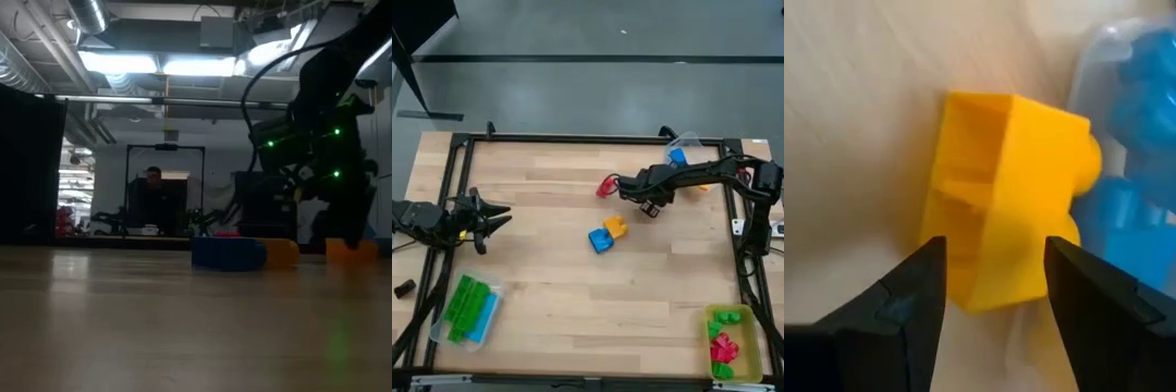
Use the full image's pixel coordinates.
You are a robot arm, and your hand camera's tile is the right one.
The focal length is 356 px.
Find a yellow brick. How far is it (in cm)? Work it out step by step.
Pixel: (1010, 207)
Edge pixels: (986, 310), (1029, 99)
Apparent span = √((1029 - 986)² + (310 - 99)²) = 215 px
Actual span ≈ 6.4 cm
Distance from the camera = focal length · actual span / apparent span = 356 · 6.4 / 215 = 10.6 cm
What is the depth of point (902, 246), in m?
0.123
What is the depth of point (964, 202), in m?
0.106
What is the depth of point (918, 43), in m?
0.107
